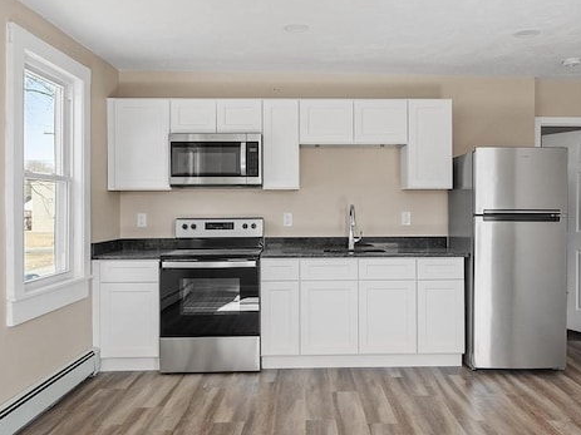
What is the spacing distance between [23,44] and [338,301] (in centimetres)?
269

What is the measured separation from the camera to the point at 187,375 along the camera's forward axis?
4074mm

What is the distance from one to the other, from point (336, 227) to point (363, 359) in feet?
3.73

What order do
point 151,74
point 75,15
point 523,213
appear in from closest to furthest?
point 75,15 < point 523,213 < point 151,74

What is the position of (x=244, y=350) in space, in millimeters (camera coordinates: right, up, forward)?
(-344, -991, 4078)

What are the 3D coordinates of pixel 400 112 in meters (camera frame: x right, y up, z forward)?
(0.90, 0.86, 4.33)

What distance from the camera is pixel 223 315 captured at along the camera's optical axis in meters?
4.09

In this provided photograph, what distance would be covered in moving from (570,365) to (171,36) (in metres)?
3.89

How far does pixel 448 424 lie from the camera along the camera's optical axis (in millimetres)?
3116

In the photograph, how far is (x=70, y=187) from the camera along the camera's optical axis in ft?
12.6

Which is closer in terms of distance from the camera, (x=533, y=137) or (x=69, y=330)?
(x=69, y=330)

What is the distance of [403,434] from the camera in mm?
2986

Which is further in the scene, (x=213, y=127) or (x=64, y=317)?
(x=213, y=127)

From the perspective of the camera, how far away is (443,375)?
3.99m

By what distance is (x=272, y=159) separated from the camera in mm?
4361

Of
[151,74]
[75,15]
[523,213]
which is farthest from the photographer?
[151,74]

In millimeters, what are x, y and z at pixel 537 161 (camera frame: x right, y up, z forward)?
(1838, 420, 3925)

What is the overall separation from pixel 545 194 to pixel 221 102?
8.51ft

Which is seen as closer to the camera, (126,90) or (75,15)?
(75,15)

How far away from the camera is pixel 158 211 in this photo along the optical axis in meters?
4.69

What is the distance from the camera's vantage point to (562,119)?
483cm

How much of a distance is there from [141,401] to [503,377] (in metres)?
2.55

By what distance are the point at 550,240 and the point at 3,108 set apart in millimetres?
3685
